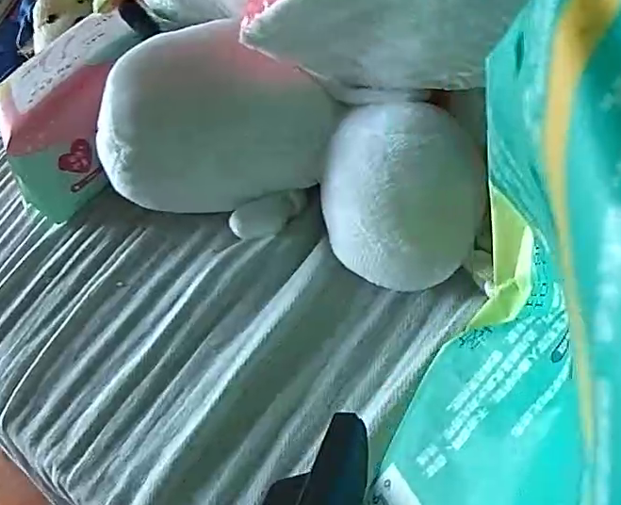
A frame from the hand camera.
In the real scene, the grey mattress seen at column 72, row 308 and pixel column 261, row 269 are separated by 7.0cm, point to point.
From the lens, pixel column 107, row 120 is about 15.4cm away.
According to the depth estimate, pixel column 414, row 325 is 15.1cm from the camera.
